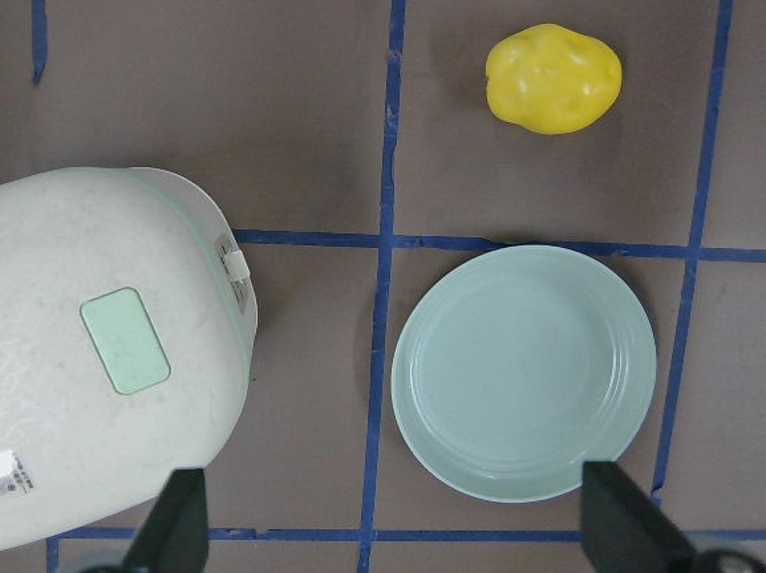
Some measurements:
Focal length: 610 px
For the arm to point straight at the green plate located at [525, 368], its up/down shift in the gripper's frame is 58 millimetres down.
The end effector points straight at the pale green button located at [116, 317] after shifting 111 millimetres to the left and 22 millimetres up.
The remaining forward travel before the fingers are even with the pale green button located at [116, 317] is 108 millimetres.
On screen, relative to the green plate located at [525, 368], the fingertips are lower.
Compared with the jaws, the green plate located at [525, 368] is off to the right.
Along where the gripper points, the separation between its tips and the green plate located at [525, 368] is 309 millimetres.
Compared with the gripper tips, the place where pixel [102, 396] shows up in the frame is higher.
